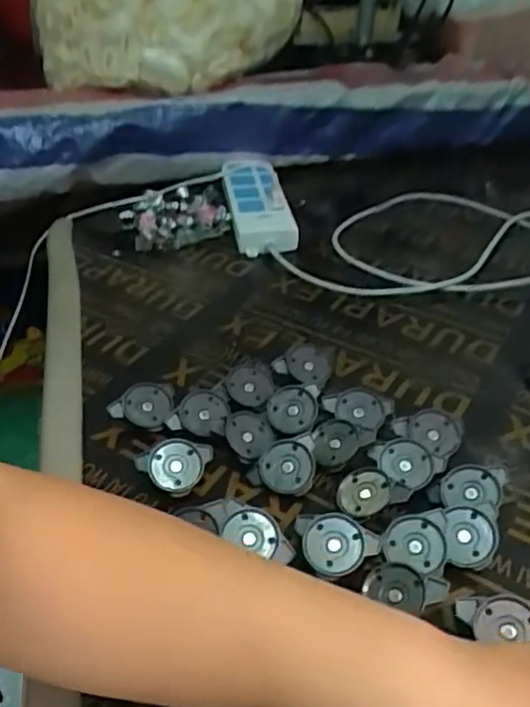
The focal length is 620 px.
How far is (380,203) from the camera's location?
902 mm

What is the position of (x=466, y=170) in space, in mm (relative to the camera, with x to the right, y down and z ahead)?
(326, -295, 1053)

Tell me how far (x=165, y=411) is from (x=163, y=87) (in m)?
0.535

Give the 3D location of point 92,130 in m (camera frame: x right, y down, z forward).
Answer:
(-0.224, -0.286, 0.816)

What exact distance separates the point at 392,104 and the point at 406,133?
64 millimetres

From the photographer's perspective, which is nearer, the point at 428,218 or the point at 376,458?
the point at 376,458

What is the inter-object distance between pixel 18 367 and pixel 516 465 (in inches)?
42.52

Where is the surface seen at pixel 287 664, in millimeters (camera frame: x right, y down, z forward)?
(10, 128, 249)

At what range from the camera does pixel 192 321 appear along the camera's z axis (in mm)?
695

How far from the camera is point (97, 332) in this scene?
0.682m

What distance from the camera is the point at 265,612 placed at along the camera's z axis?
10.09 inches

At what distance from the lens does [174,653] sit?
25.3cm

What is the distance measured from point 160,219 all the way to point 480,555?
575 mm

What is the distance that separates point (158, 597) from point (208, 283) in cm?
53.8

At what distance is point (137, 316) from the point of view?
69.5cm

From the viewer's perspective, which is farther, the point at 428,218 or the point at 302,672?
the point at 428,218

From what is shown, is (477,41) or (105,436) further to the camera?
(477,41)

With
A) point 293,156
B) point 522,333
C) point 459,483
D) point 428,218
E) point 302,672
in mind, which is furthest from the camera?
point 293,156

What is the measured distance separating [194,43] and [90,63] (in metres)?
0.148

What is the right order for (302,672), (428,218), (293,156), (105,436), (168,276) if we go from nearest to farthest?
1. (302,672)
2. (105,436)
3. (168,276)
4. (428,218)
5. (293,156)

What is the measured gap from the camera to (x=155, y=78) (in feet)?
2.827

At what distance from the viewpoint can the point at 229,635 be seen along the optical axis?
0.252 m

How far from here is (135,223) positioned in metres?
0.837
